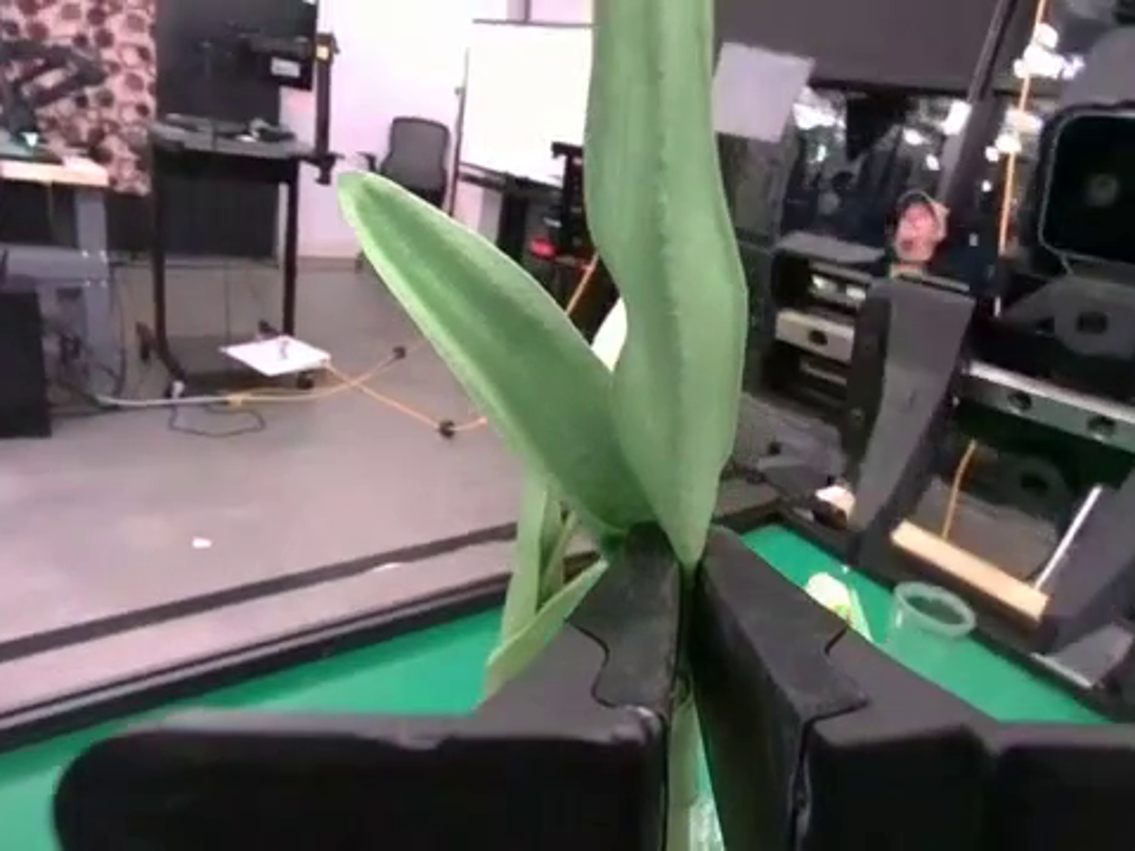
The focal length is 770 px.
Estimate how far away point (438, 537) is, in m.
2.293
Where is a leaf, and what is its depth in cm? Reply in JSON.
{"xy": [658, 211], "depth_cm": 9.4}
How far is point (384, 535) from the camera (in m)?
2.252
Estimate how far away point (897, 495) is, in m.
0.168
